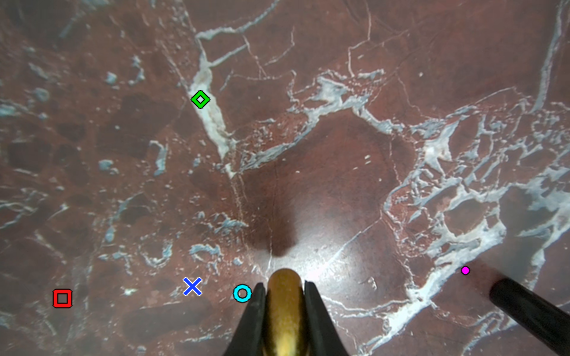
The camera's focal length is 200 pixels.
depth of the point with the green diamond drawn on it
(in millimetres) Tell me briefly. 95 millimetres from the camera.
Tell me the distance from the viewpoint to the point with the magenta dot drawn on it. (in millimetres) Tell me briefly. 128 millimetres, roughly.
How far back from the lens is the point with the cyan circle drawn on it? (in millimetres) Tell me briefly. It's about 118 millimetres away.
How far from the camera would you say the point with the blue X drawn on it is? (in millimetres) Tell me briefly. 115 millimetres.
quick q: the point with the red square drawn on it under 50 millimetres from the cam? no
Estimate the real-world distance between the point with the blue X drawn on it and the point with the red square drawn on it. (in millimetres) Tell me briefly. Estimated: 70 millimetres.
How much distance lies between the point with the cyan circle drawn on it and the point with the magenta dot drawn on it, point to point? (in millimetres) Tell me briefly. 141 millimetres or so.
